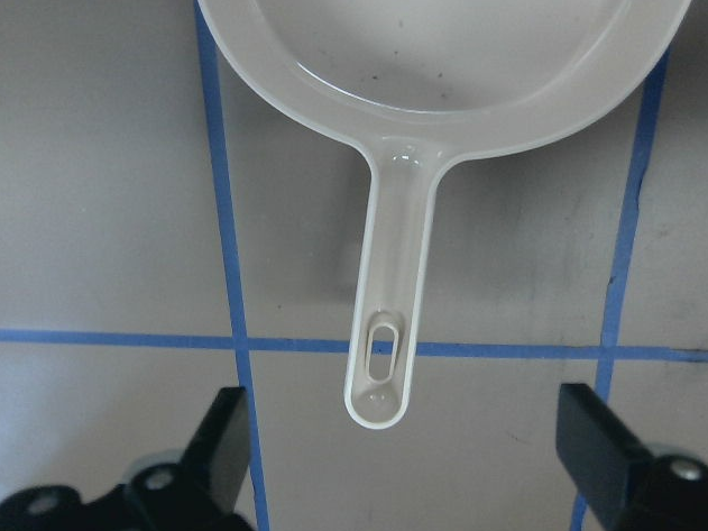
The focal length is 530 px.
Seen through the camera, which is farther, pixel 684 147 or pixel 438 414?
pixel 438 414

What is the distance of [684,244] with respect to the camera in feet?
0.98

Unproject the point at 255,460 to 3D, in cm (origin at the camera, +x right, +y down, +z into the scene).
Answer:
(-7.3, 14.5, 39.1)

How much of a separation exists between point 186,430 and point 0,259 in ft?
0.56

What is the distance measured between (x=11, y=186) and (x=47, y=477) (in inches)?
9.27

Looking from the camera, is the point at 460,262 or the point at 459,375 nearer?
the point at 460,262

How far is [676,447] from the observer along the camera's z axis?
351mm

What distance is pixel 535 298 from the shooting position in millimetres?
322

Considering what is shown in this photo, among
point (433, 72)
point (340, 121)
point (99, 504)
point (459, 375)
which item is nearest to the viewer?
point (99, 504)

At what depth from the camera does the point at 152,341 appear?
36.1cm

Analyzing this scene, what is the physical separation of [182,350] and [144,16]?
20.8 centimetres

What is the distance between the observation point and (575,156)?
0.29 m

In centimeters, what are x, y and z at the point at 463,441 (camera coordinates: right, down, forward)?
(7.7, 12.4, 36.6)

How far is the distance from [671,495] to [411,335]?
0.514 ft

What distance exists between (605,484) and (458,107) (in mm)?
216

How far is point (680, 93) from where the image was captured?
0.893 ft

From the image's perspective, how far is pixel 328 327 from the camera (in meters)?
0.34

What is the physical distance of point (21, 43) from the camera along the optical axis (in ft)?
0.97

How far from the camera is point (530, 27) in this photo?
26.6 centimetres

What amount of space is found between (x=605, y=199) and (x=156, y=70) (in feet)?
0.86

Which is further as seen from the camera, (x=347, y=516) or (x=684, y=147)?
(x=347, y=516)

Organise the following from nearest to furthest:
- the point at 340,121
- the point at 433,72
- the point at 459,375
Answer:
the point at 340,121
the point at 433,72
the point at 459,375

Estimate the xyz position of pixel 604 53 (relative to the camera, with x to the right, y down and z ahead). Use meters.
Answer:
(0.125, -0.106, 0.260)
